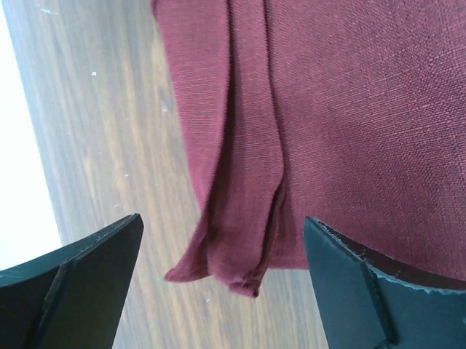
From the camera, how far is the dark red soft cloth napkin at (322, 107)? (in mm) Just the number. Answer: 149
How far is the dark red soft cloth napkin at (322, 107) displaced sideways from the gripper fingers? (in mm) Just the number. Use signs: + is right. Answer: 53
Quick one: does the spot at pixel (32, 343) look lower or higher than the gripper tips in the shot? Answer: lower
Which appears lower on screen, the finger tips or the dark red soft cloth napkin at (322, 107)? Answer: the finger tips
